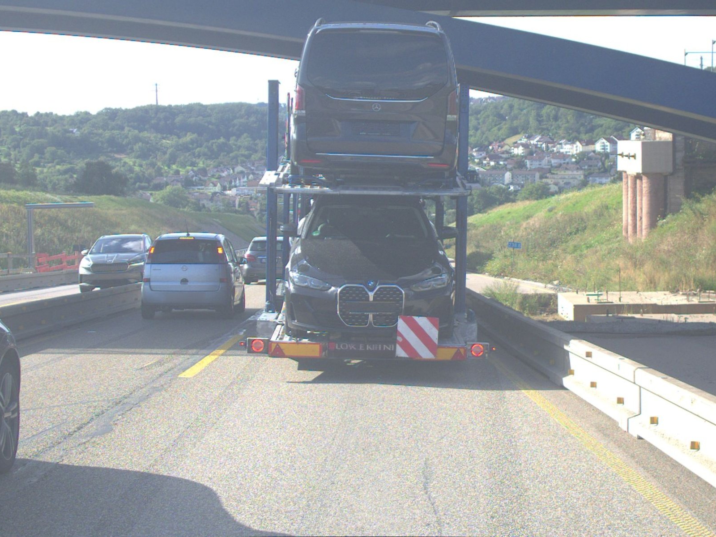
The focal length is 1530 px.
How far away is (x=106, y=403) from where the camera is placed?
13650 millimetres

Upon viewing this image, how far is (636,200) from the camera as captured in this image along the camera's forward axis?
64.6m

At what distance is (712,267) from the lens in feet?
138

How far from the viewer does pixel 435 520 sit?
27.3 ft

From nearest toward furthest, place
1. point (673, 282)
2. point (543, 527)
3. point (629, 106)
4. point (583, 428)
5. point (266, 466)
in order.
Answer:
point (543, 527) → point (266, 466) → point (583, 428) → point (629, 106) → point (673, 282)

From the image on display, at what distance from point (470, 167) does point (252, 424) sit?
528cm

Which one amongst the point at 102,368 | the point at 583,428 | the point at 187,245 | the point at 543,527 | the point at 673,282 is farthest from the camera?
the point at 673,282

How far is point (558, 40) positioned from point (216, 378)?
14.2 m

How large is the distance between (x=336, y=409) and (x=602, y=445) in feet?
9.79

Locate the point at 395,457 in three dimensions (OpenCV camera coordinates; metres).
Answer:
(0.26, 1.30, 10.65)

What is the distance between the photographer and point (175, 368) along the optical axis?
17.4 metres

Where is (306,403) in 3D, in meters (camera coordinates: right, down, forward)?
(-0.47, 1.23, 14.02)

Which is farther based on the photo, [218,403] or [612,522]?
[218,403]

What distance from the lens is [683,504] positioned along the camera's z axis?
897 cm

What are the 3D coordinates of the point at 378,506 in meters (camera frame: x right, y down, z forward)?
(0.11, 1.33, 8.65)

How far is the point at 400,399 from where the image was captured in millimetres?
14464

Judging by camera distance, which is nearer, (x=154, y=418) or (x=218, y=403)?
(x=154, y=418)

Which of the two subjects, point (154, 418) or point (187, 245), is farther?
point (187, 245)

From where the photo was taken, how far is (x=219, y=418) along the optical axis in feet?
41.9

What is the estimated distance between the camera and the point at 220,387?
50.5ft

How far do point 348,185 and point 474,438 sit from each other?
562 cm

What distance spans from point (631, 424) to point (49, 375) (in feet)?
22.6

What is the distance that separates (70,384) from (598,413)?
5387 millimetres
